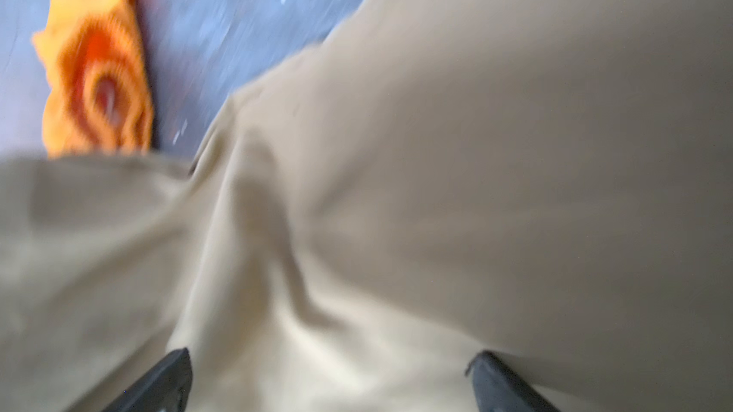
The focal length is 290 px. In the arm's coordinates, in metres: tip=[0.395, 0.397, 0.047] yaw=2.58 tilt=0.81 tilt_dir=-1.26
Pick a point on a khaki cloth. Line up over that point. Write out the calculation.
Khaki cloth: pixel (556, 74)
Where the gripper would land: (381, 329)
Error right in the picture ~ 0.059 m
Error up in the picture ~ 0.084 m
Picture right, in the arm's axes = (cos(yaw), sin(yaw)) = (cos(2.58), sin(2.58)) = (-0.846, 0.533)
Picture up, in the arm's axes = (-sin(yaw), cos(yaw)) = (-0.533, -0.846)
Move = error right * picture right + error up * picture up = 0.059 * (-0.846, 0.533) + 0.084 * (-0.533, -0.846) = (-0.095, -0.040) m
Target = tip + move = (0.395, 0.397) + (-0.095, -0.040) = (0.300, 0.357) m
Distance to move = sqrt((-0.095)**2 + (-0.040)**2) = 0.103 m
Already lined up (within 0.02 m)? 0.103 >= 0.02, so no
